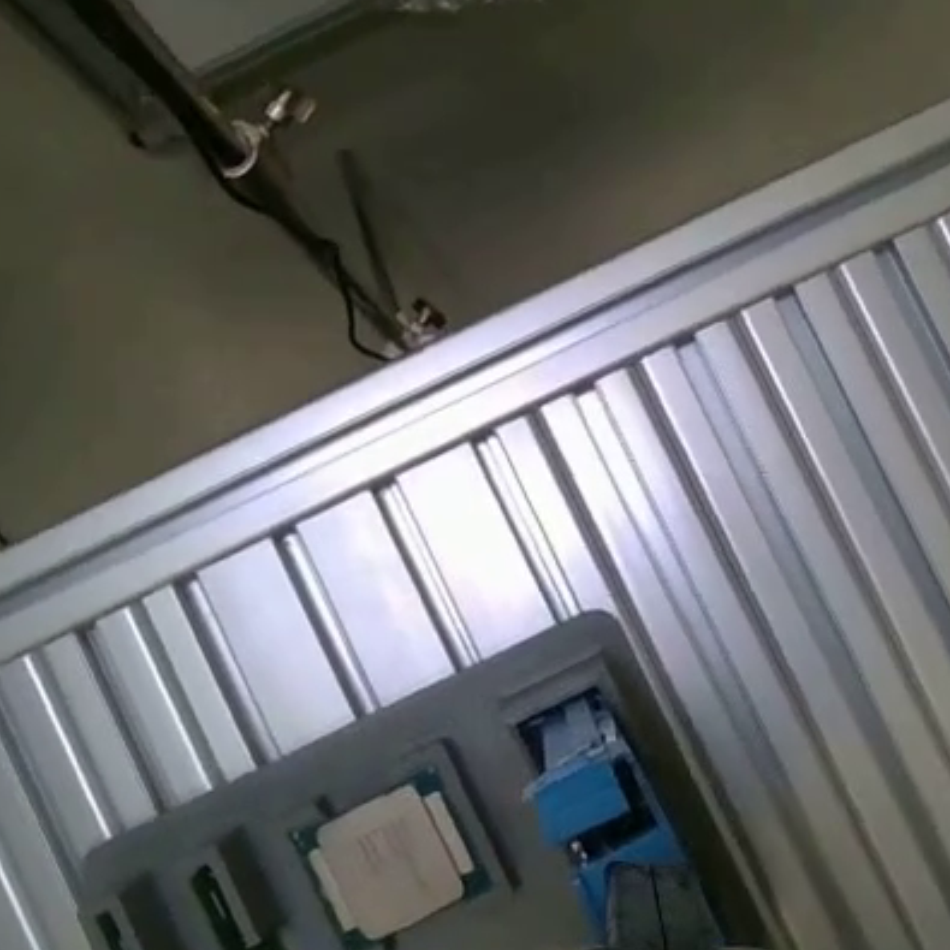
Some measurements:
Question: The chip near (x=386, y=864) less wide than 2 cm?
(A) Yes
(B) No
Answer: B

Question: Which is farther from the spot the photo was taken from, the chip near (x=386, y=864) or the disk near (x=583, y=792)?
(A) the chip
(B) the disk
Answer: A

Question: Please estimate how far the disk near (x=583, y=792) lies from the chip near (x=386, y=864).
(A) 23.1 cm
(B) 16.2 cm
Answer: B

